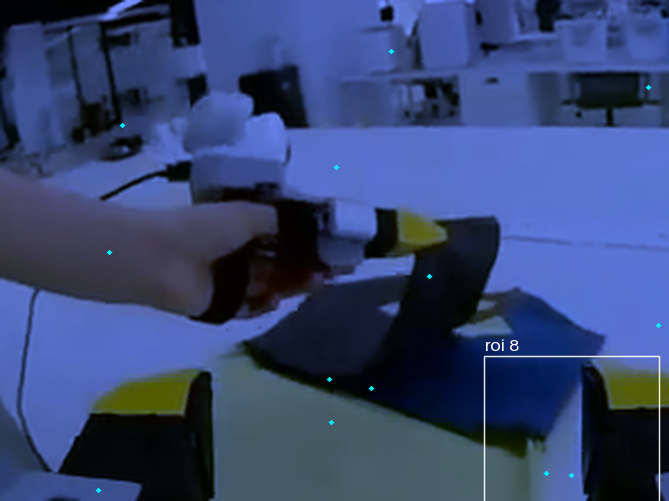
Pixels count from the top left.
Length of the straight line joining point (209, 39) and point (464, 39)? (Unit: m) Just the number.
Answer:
1.99
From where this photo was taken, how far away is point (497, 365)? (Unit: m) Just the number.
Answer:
0.40
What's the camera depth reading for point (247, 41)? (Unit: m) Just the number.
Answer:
3.10
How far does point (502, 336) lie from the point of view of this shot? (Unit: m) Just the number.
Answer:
0.44
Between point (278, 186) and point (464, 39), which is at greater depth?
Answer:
point (464, 39)
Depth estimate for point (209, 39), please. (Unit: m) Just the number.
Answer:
3.30
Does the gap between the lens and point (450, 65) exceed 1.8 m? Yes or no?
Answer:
Yes
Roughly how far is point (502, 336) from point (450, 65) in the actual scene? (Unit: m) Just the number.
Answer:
2.39
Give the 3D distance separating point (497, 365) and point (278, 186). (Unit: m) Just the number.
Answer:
0.25
